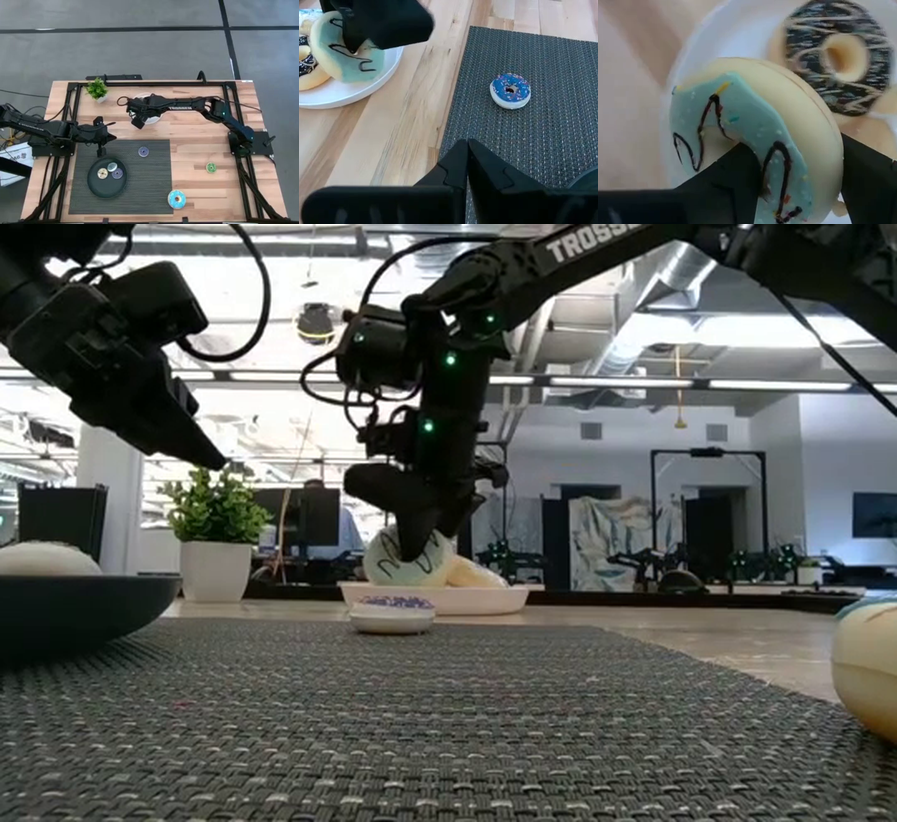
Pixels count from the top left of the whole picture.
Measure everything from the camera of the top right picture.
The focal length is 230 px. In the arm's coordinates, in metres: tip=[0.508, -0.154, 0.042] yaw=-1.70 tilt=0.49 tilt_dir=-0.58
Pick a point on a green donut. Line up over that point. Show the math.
Green donut: at (759, 135)
Where the gripper would land: (797, 141)
Offset right in the picture ~ -0.022 m
Offset up in the picture ~ 0.004 m
Picture right, in the arm's axes = (cos(yaw), sin(yaw)) = (cos(-1.70), sin(-1.70)) = (-0.129, -0.992)
Picture up, in the arm's axes = (-sin(yaw), cos(yaw)) = (0.992, -0.129)
Move = offset right * picture right + offset up * picture up = -0.022 * (-0.129, -0.992) + 0.004 * (0.992, -0.129) = (0.007, 0.021) m
Goal = tip + move = (0.508, -0.154) + (0.007, 0.021) = (0.515, -0.133) m
Length of the move = sqrt(0.007**2 + 0.021**2) = 0.022 m
Lined up before the move (within 0.02 m)? 0.022 >= 0.02, so no
